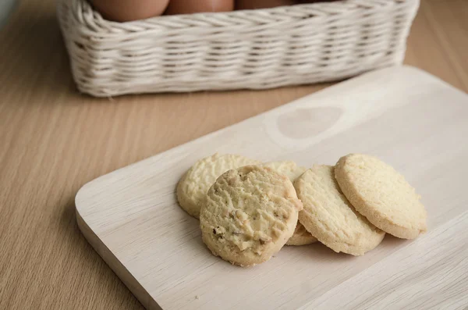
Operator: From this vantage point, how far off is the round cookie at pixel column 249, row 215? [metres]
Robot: 0.418 metres
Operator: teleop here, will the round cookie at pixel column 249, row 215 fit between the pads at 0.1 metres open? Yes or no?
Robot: yes
